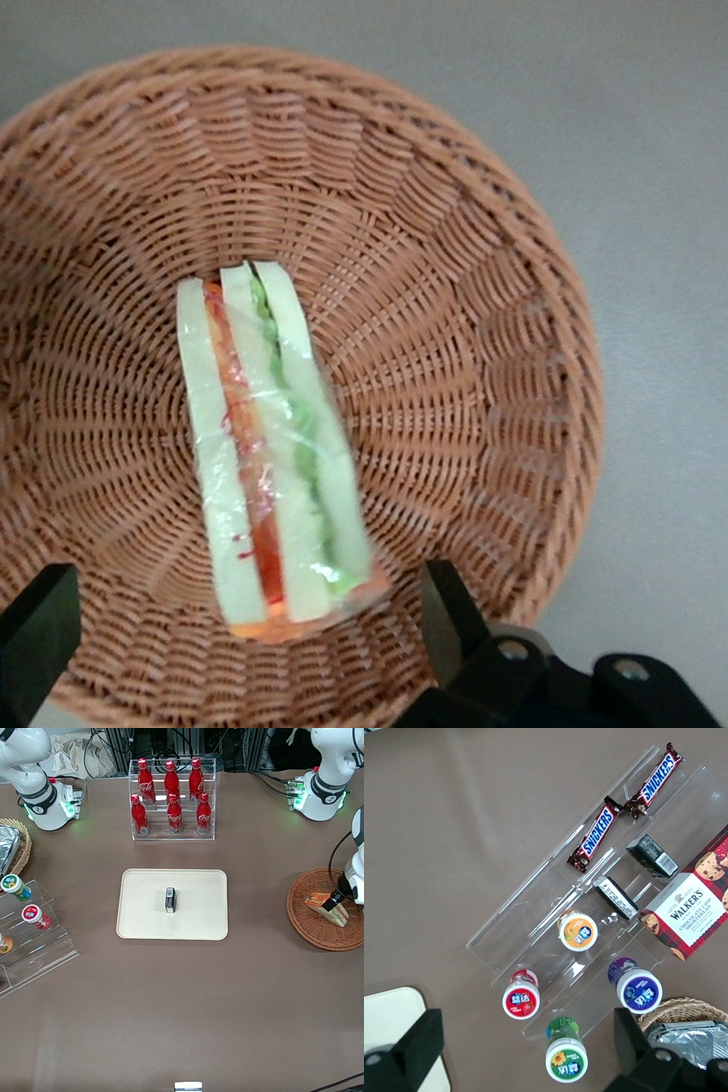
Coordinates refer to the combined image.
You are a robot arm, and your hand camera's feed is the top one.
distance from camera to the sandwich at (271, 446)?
18.7 cm
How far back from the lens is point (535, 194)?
27.2 cm
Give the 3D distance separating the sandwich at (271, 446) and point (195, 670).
15.3 cm
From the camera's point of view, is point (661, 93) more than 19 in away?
no
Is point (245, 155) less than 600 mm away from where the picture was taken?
yes
